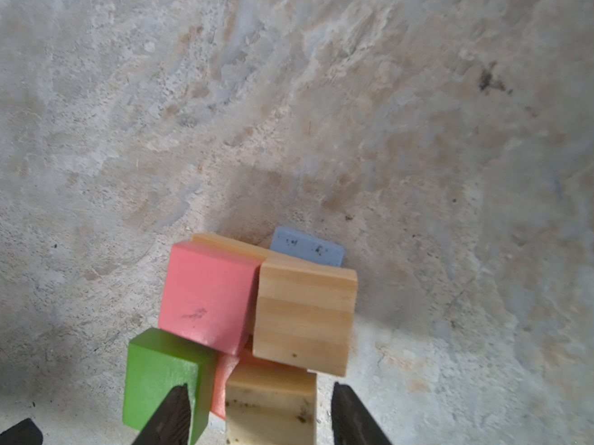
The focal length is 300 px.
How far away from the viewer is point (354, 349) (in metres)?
0.138

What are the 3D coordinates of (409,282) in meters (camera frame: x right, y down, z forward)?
(0.046, 0.024, 0.135)

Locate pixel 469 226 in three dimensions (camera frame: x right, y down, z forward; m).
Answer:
(0.067, 0.002, 0.132)

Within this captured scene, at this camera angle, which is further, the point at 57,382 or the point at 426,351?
the point at 57,382

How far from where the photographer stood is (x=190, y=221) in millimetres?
145

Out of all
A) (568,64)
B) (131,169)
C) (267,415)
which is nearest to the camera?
(267,415)

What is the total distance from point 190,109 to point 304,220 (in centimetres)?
7.4

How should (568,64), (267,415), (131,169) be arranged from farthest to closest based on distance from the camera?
(131,169), (568,64), (267,415)

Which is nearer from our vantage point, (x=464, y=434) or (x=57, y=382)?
(x=464, y=434)

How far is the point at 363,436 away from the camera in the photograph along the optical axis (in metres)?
0.072

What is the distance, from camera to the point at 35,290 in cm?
15.7

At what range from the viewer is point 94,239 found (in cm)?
15.1

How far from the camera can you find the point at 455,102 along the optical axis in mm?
130

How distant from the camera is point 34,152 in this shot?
0.154m

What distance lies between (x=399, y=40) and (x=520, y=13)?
1.63 inches

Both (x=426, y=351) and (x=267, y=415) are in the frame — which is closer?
(x=267, y=415)

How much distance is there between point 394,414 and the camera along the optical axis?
5.41 inches

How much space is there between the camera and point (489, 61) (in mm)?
129

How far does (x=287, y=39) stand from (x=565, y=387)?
0.567ft

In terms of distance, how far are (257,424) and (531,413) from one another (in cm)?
11.1

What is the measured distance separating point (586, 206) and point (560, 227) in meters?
0.011

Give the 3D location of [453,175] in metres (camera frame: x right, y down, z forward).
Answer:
(0.061, -0.017, 0.132)

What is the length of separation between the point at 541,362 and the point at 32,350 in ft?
0.827
